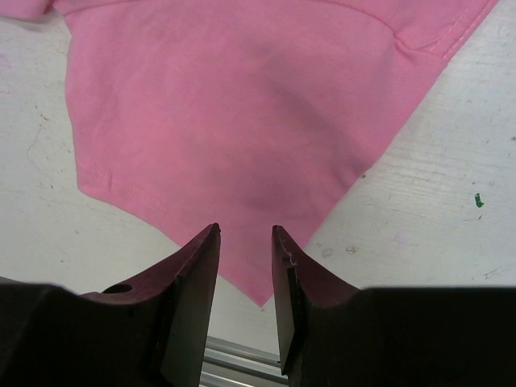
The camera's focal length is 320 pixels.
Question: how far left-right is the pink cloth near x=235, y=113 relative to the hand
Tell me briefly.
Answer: Just about 0.7 cm to the left.

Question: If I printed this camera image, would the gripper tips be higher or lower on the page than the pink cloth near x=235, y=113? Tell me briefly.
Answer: The gripper tips are lower in the camera image.

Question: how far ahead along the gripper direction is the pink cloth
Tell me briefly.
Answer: 6.8 cm in the pointing direction.

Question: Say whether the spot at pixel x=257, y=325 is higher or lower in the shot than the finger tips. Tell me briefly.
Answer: The spot at pixel x=257, y=325 is lower in the shot.

